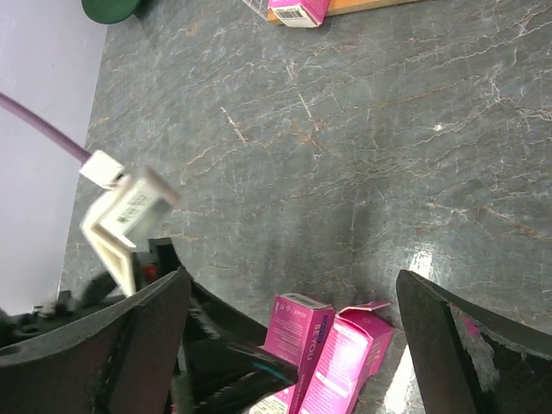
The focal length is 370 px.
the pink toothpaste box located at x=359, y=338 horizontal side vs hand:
Right
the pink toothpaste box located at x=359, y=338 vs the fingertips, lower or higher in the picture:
Lower
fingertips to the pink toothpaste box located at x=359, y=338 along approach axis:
0.020m
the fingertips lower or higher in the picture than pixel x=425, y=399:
Higher
